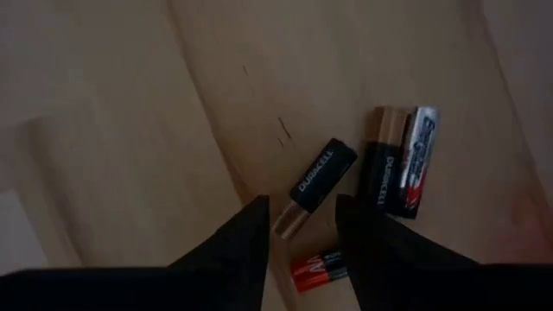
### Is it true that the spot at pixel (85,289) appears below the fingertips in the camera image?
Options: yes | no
yes

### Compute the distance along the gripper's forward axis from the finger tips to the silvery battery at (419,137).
1.6 centimeters.

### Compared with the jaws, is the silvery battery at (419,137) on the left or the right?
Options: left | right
right

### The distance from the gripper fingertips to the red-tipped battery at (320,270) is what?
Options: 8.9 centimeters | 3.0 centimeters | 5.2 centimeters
3.0 centimeters

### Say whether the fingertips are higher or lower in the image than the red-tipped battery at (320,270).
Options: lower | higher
higher

